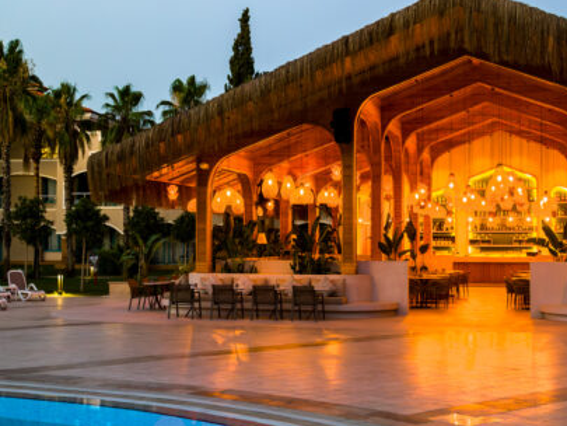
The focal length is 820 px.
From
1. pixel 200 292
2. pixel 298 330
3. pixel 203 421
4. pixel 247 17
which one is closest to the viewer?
pixel 203 421

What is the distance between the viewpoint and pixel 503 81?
19.0 m

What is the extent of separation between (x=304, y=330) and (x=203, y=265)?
6.30 meters

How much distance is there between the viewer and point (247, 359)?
11026 mm

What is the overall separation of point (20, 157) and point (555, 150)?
3582cm

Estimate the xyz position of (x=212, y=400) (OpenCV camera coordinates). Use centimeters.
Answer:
(-70, 183, 787)

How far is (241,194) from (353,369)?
622 inches

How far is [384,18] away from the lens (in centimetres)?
1625

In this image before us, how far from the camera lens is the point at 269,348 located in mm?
12323

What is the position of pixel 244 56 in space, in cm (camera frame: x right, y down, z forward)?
(-182, -712, 3792)

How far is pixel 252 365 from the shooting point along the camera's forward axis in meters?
10.5

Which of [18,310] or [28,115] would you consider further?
[28,115]

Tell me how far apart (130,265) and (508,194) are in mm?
14645

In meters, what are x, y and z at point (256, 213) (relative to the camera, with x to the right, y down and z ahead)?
(-0.86, 0.04, 26.18)

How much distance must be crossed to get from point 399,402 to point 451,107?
15697 millimetres

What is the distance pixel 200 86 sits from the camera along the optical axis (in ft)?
148

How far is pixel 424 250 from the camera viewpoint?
21.3 metres

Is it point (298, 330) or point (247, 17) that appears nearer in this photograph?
point (298, 330)

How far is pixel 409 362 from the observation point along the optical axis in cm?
1074

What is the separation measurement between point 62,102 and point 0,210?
1256 cm

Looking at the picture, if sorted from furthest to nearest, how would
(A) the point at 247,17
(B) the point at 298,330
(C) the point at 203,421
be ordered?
(A) the point at 247,17, (B) the point at 298,330, (C) the point at 203,421

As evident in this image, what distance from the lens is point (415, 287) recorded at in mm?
21195

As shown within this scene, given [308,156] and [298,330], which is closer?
[298,330]
